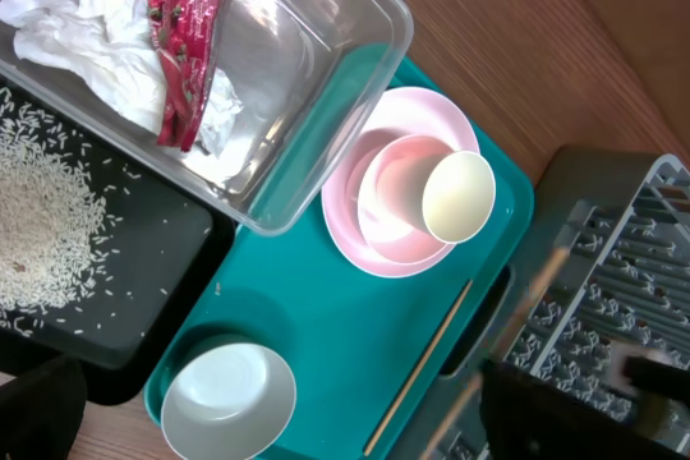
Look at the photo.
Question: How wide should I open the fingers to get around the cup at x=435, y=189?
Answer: 64mm

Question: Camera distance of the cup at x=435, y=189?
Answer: 334mm

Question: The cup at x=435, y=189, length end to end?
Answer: 100mm

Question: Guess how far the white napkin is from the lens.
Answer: 276mm

